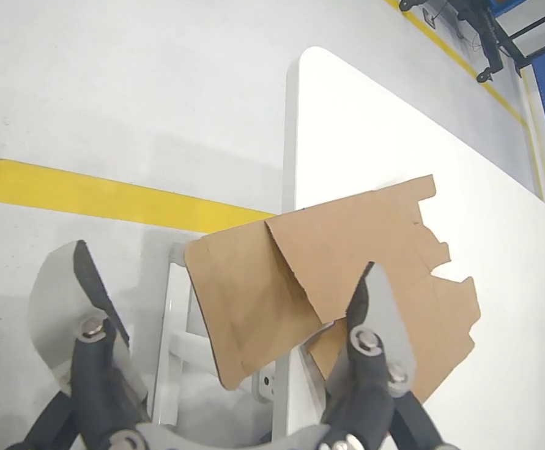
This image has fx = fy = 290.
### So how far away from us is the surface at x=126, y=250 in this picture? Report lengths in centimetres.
approx. 68.9 centimetres

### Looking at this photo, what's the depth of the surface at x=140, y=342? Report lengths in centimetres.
approx. 65.1 centimetres

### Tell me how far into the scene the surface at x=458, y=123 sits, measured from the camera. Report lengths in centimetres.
approx. 201.4 centimetres

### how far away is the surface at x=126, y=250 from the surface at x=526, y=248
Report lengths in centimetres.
approx. 78.2 centimetres

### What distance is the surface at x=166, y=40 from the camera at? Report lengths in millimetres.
approx. 902 millimetres

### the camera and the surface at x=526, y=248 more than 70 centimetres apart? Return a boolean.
false

